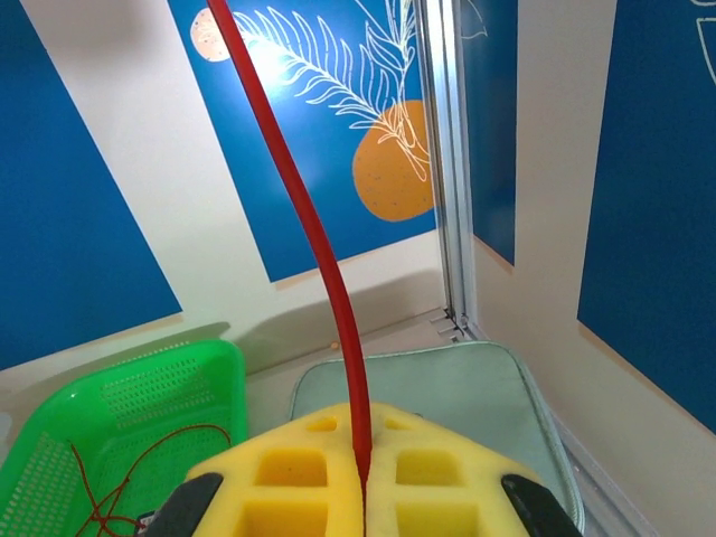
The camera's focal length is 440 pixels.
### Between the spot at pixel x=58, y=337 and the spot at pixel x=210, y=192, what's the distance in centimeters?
27.8

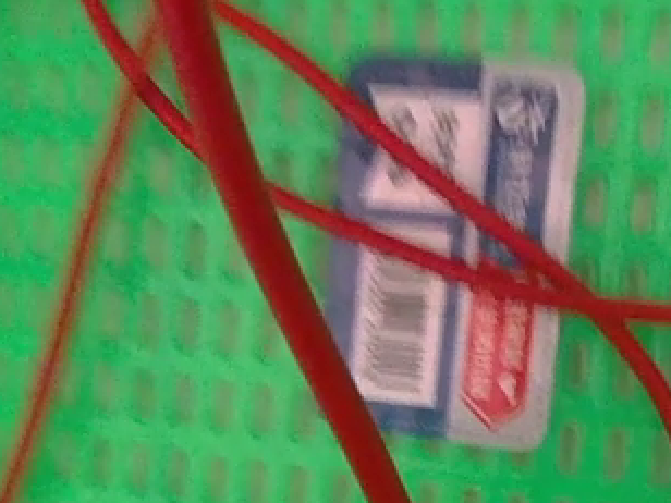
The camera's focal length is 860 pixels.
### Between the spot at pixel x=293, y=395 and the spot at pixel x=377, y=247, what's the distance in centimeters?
2.6

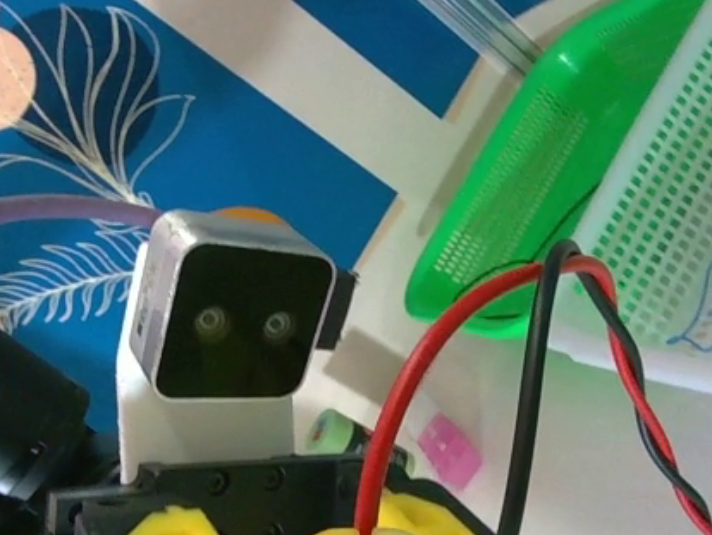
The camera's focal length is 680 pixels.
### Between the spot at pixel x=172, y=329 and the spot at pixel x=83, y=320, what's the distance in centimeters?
61.2

